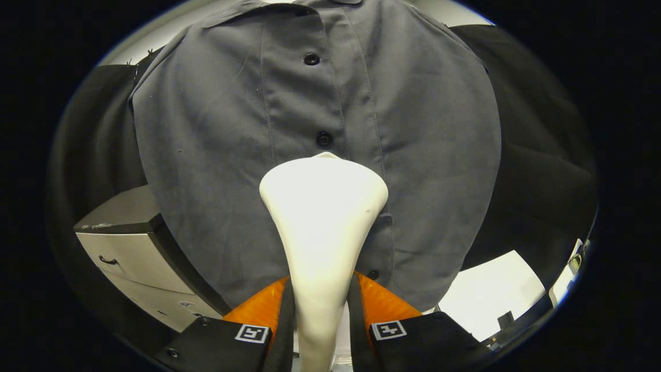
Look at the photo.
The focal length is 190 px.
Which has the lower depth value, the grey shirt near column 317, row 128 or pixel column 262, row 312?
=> Pixel column 262, row 312, it seems.
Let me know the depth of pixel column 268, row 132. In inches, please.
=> It's about 6.6 in away.
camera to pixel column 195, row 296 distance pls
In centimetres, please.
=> Around 21.1 cm.
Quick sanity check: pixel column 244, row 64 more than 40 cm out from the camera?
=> no
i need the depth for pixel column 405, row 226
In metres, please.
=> It's roughly 0.196 m from the lens.
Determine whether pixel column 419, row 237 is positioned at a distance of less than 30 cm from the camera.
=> yes
